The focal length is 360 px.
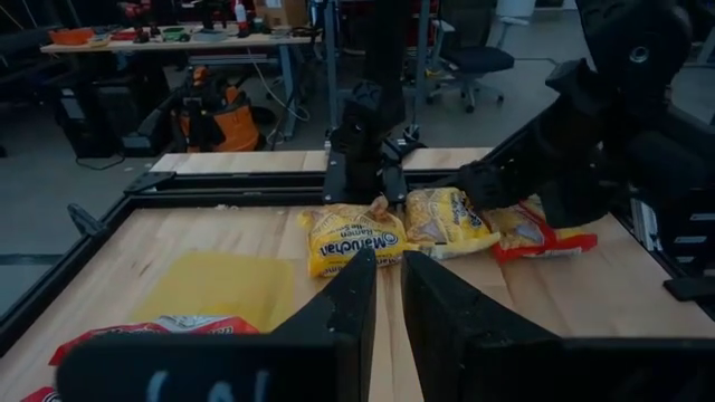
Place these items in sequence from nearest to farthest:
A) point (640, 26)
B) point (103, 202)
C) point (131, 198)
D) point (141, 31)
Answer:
1. point (640, 26)
2. point (131, 198)
3. point (103, 202)
4. point (141, 31)

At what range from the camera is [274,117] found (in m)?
2.861

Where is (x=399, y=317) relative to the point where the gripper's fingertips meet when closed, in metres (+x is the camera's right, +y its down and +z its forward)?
(0.031, 0.101, 0.274)

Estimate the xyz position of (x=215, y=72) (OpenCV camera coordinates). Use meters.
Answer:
(-0.901, -0.825, 2.234)

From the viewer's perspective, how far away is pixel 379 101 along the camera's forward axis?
43.7cm

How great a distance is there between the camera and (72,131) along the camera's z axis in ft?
8.296

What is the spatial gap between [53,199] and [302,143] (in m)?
1.564

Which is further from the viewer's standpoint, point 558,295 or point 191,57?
point 191,57

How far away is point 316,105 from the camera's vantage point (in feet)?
10.619

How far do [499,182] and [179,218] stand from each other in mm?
455

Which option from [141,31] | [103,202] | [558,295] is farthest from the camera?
[141,31]

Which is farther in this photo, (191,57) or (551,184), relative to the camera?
(191,57)

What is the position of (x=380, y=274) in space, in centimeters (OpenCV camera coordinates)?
(2.4, 8.3, 43.6)

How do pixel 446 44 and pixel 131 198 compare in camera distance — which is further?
pixel 446 44

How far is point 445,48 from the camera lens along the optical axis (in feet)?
9.830

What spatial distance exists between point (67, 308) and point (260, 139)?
2232 millimetres

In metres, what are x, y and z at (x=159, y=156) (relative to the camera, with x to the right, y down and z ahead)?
(-1.448, -0.346, 2.590)

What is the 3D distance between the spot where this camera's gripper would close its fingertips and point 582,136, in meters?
0.299

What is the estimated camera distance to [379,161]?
20.24 inches

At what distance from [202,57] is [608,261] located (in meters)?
3.256

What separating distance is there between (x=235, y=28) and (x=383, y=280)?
9.293 ft

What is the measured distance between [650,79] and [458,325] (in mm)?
320

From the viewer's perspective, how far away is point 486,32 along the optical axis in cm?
293.4

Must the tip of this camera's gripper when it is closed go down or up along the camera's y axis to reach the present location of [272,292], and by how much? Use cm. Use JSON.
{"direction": "down", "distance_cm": 8.1}

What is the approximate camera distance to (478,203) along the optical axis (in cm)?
41.2

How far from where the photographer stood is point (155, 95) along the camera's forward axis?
2689mm

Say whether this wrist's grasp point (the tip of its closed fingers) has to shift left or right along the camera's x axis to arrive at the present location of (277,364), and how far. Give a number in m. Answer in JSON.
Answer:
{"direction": "left", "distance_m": 0.018}
